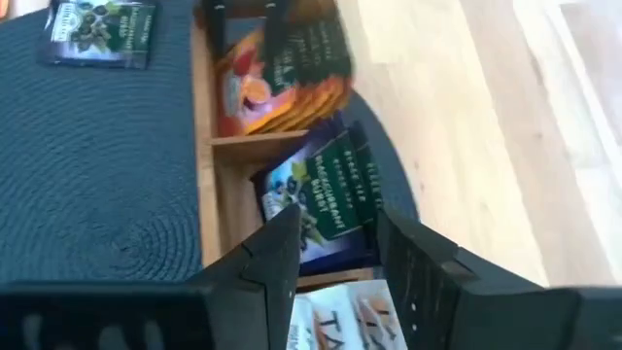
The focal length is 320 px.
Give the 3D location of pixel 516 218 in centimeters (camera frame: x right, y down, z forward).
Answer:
(14.5, 3.1, 22.0)

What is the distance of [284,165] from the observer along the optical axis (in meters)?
0.171

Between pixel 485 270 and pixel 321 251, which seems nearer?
pixel 485 270

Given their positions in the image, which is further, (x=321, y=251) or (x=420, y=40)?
(x=420, y=40)

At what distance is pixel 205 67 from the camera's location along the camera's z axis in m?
0.175

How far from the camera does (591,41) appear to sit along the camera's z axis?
27.7cm

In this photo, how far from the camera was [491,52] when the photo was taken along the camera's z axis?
0.864ft

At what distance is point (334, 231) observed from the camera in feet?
0.482

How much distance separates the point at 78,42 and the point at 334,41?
0.195 metres

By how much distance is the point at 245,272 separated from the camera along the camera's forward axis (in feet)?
0.205

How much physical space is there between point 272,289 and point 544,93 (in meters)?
0.288

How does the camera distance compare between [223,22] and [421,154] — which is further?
[421,154]

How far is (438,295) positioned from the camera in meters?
0.065

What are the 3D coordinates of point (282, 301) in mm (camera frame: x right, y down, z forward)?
(-7, 33, 82)

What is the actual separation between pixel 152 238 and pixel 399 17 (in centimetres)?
25.5

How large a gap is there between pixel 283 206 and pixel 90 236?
0.122m

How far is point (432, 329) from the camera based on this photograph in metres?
0.068
